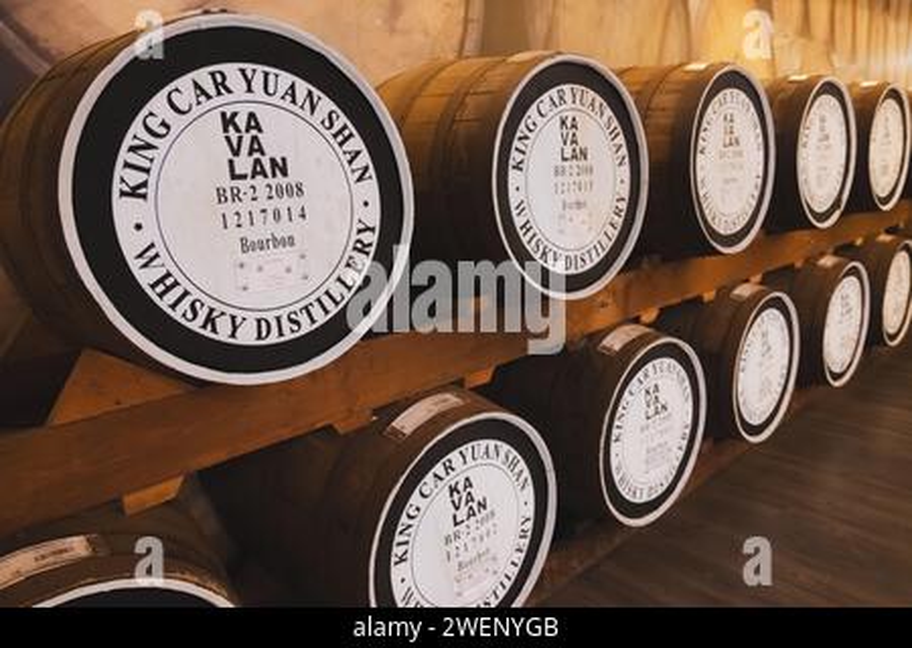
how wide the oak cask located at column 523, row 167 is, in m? Somewhere near 0.654 m.
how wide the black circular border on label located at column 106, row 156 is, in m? Somewhere near 0.545 m.
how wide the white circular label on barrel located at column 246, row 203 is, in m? Somewhere near 0.450 m.
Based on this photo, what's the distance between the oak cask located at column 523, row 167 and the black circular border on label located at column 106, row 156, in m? Approximately 0.931 m.
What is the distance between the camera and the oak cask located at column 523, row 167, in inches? Estimated at 83.2 in.
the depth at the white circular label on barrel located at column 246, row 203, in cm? Depth: 165.1 cm.
